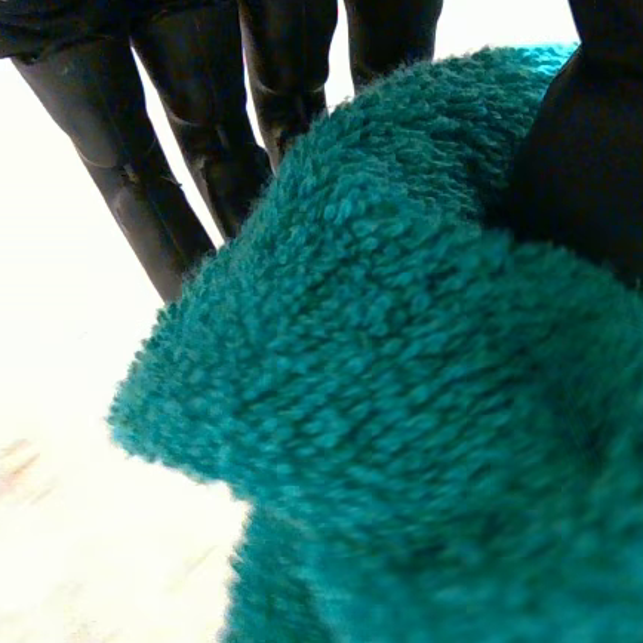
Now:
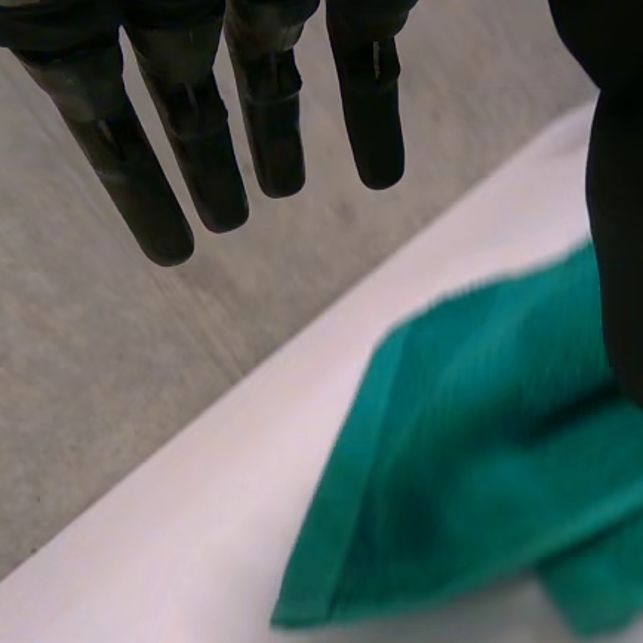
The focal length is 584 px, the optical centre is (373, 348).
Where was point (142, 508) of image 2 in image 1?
out of view
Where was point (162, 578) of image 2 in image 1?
out of view
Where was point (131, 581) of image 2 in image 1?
out of view
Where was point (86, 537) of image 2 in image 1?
out of view
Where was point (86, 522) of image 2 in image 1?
out of view
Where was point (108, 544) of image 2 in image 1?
out of view
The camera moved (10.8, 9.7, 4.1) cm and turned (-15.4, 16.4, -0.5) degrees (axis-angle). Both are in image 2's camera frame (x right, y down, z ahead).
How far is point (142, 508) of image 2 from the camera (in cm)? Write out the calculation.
In image 1: out of view, so can't triangulate
Estimated depth ~ 41.8 cm
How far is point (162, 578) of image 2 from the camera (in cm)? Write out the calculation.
In image 1: out of view, so can't triangulate
Estimated depth ~ 30.4 cm
